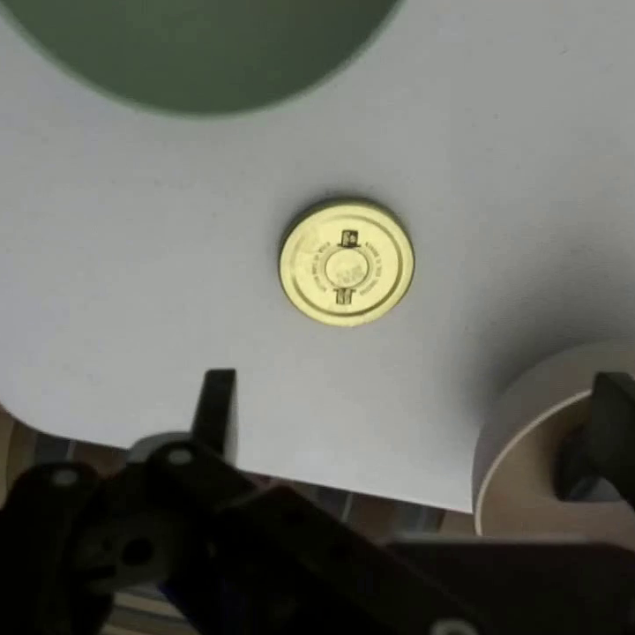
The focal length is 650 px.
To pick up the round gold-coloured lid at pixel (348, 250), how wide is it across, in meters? 0.065 meters
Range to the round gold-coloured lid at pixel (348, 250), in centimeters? 31.0 centimeters
